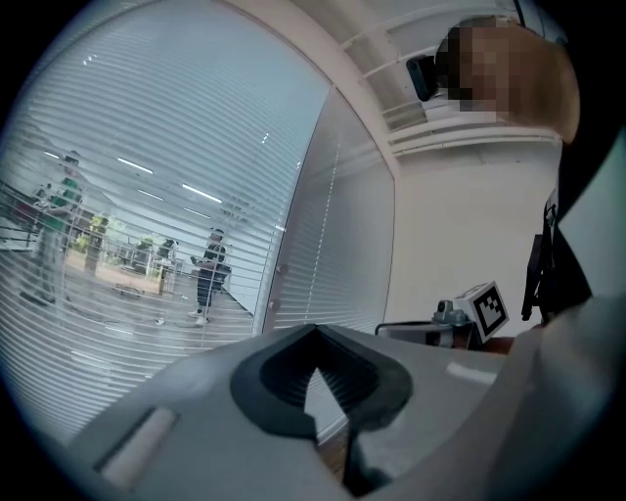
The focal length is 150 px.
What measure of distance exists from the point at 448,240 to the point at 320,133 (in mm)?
1459

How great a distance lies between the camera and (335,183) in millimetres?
685

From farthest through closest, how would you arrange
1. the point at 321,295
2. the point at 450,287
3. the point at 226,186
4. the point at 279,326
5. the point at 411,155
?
the point at 411,155, the point at 450,287, the point at 321,295, the point at 279,326, the point at 226,186

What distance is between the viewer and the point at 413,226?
1405 millimetres

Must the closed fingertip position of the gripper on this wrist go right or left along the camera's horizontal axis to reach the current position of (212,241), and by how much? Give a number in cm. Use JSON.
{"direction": "left", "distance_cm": 26.5}

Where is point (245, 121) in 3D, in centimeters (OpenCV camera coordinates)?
(-22.2, -40.7, 35.6)

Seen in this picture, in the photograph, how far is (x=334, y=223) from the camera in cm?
66.9

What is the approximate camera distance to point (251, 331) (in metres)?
0.383

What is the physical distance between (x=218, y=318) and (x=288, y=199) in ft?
1.381

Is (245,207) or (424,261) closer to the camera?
(245,207)

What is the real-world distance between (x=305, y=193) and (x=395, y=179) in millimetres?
1439

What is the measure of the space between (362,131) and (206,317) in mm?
1445

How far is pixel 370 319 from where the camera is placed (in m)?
0.945

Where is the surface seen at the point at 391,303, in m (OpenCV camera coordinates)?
(0.726, 0.513, 1.258)

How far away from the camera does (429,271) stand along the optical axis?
117.9cm

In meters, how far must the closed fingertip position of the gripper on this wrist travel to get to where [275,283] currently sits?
0.360

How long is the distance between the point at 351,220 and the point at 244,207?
56.4 cm

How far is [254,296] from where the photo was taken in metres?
0.401

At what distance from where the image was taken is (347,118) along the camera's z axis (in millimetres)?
815

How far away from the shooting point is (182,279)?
0.888 feet

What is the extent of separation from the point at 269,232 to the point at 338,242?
35.7 cm

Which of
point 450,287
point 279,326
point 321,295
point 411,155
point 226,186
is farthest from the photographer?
point 411,155

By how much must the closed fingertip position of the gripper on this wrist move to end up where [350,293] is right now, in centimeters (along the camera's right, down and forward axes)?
(18.4, 18.0, 65.3)

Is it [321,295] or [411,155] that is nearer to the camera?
[321,295]

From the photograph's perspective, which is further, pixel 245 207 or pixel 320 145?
pixel 320 145

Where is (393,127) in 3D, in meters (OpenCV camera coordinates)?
(1.078, -1.671, 1.536)

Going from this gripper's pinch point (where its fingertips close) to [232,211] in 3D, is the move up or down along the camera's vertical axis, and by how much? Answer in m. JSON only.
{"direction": "up", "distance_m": 0.156}
